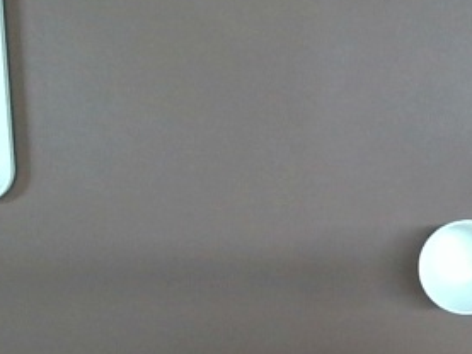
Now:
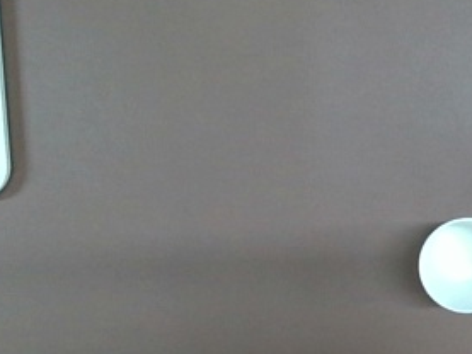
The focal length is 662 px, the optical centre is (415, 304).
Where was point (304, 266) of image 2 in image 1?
[304, 268]
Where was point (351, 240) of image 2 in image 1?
[352, 243]
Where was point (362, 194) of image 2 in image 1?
[362, 197]
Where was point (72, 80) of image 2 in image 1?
[75, 84]
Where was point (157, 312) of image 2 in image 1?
[159, 314]
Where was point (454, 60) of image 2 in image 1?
[453, 64]
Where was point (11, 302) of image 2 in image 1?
[13, 304]
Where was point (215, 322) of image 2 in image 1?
[216, 324]
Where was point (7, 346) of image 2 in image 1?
[9, 348]
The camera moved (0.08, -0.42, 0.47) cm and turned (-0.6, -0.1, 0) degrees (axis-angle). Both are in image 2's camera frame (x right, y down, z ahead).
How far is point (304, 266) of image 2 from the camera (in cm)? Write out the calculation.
Match in image 1: (304, 268)
Lens distortion: small
With the camera's turn undone = (304, 268) rotated by (0.6, 0.1, 0) degrees = (305, 261)
Disparity in y = 261 − 266 = -5 px, too small to triangulate
Estimated depth ≈ 60.2 cm
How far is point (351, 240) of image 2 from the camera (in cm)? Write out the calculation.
Match in image 1: (352, 243)
Lens distortion: small
With the camera's turn undone = (352, 243) rotated by (0.6, 0.1, 0) degrees = (353, 236)
Disparity in y = 236 − 240 = -4 px, too small to triangulate
Estimated depth ≈ 59.7 cm
